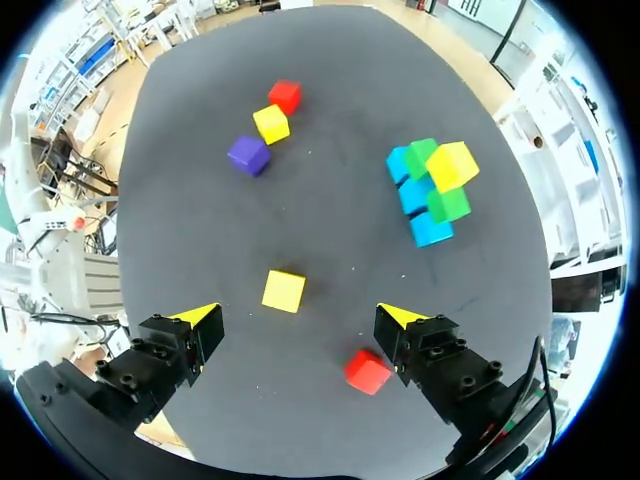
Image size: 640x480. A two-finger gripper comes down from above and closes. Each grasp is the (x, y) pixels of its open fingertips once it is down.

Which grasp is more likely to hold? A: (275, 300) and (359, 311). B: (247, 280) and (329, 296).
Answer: B

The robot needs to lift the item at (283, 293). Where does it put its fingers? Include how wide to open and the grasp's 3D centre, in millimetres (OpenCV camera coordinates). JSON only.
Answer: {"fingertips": [[260, 282], [314, 296]], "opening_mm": 52, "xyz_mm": [-18, 52, 189]}

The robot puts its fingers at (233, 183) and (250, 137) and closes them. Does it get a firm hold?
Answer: Yes

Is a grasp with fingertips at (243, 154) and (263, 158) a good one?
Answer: No

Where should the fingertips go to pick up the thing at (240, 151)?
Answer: [[221, 155], [270, 184]]

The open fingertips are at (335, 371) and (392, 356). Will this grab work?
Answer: Yes

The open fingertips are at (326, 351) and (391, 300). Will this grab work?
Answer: No

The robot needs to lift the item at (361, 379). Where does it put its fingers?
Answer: [[335, 391], [396, 342]]

